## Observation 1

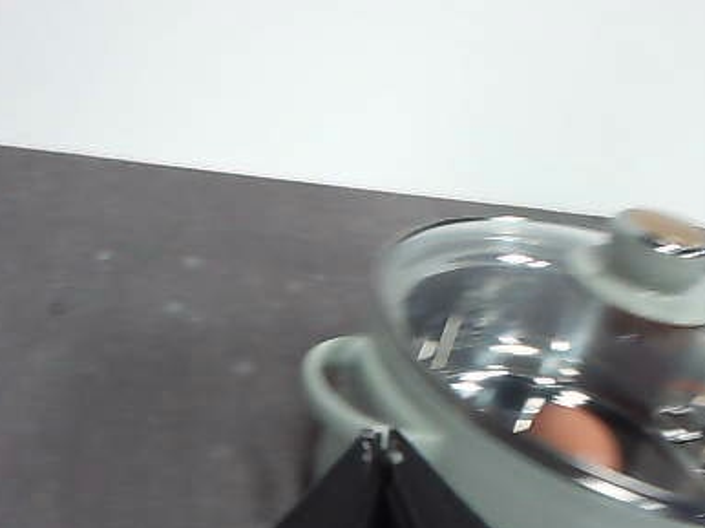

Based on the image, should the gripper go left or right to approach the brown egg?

right

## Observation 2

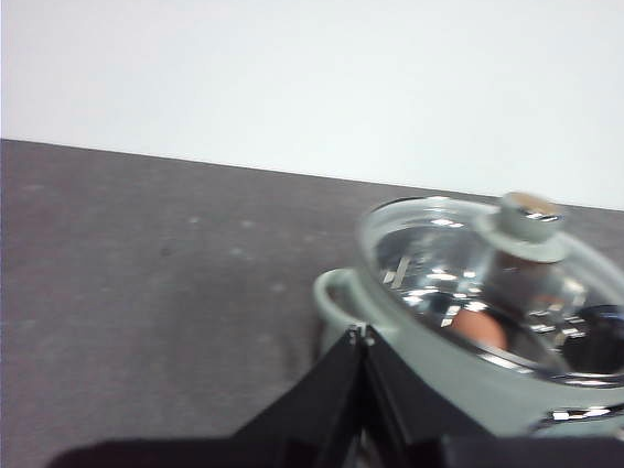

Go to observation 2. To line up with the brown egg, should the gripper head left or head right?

right

